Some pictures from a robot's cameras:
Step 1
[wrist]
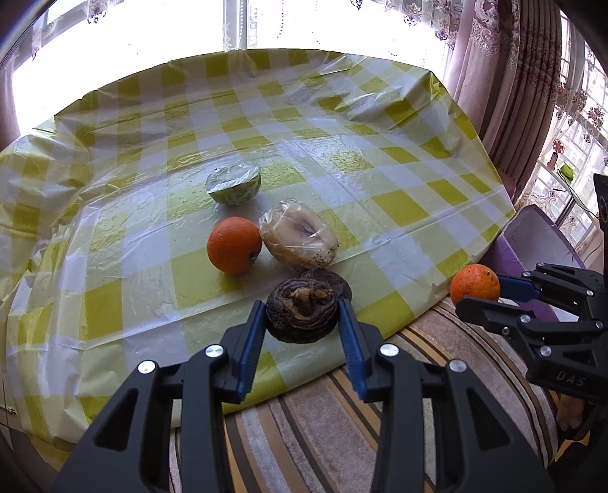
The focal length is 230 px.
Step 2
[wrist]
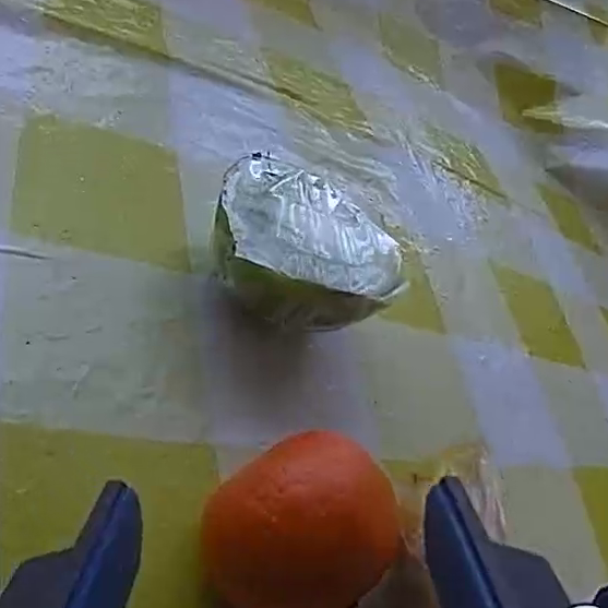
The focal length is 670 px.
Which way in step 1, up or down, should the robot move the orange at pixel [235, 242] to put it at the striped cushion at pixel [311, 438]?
down
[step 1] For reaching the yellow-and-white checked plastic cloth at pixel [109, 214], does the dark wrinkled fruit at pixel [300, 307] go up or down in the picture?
up
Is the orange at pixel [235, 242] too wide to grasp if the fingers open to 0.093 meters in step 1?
nope
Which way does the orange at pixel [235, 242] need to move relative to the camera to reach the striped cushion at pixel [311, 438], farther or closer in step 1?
closer
